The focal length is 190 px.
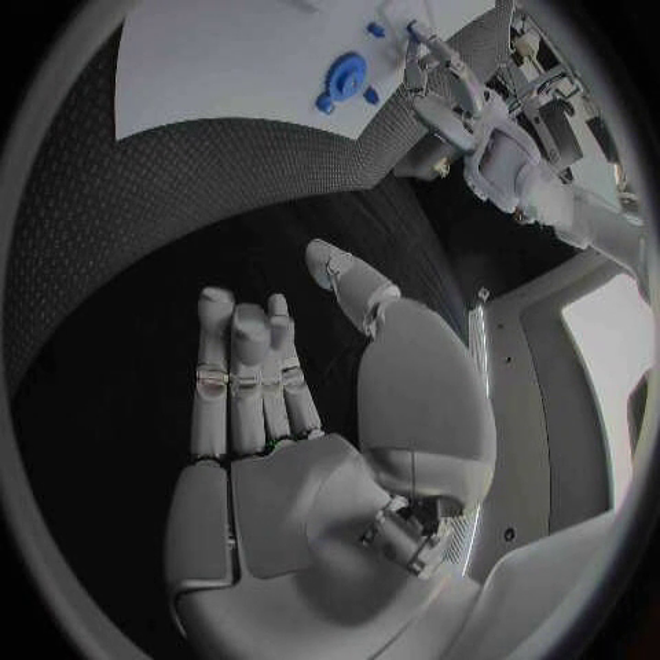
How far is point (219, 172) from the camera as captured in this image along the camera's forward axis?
0.187 m

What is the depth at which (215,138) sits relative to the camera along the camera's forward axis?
0.142m

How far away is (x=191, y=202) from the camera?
188mm

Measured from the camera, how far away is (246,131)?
0.163m

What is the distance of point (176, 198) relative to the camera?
0.162 metres
